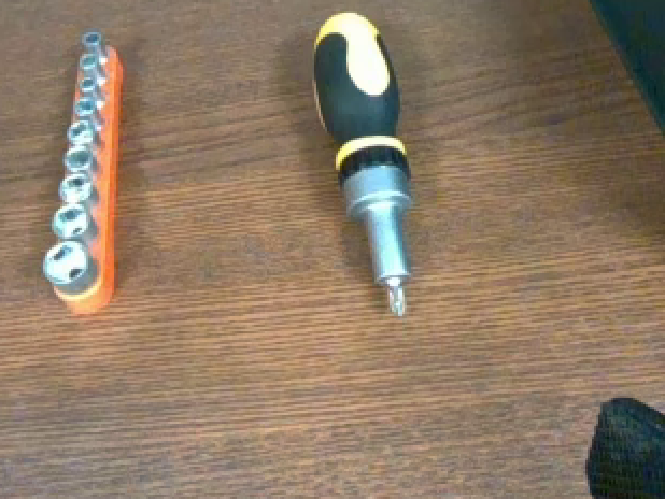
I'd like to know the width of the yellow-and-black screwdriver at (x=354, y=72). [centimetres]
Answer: 2.3 centimetres.
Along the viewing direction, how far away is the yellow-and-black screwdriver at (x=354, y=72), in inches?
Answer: 9.8 inches.
